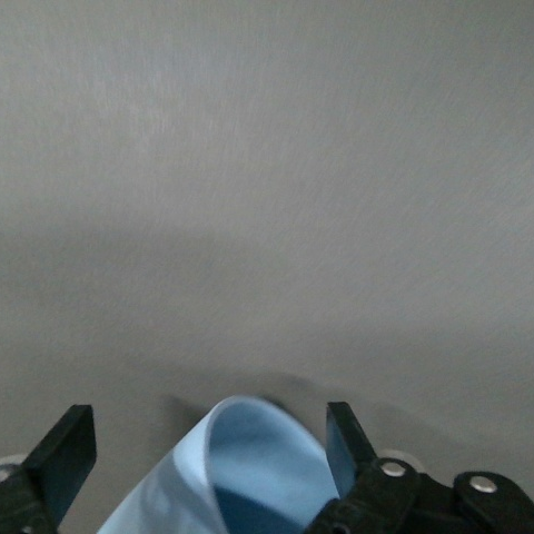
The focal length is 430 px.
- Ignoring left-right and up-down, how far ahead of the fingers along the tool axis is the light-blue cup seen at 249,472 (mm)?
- around 16 millimetres
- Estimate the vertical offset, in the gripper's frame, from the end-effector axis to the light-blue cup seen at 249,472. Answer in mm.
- 24 millimetres down
